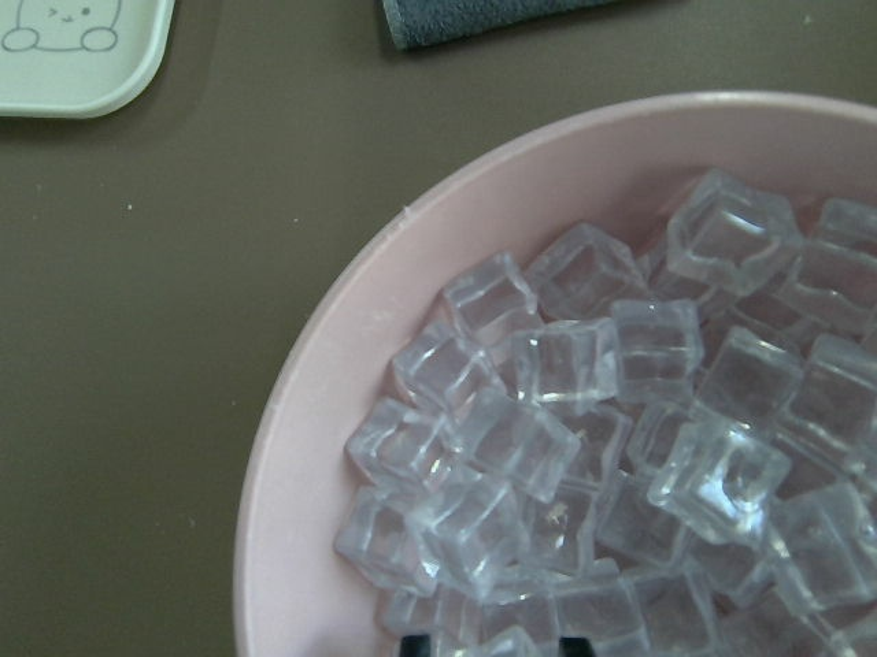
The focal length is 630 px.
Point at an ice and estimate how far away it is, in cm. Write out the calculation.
Position in the image: (659, 331)
Opposite edges: (655, 302), (661, 397)
Size in pixels = √((661 − 655)² + (397 − 302)²) = 95 px
Real size ≈ 2.6 cm
Depth = focal length × real size ÷ size in pixels = 630 × 2.6 ÷ 95 = 17.2 cm
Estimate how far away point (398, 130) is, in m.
0.257
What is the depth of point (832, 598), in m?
0.155
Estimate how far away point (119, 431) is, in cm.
25.4
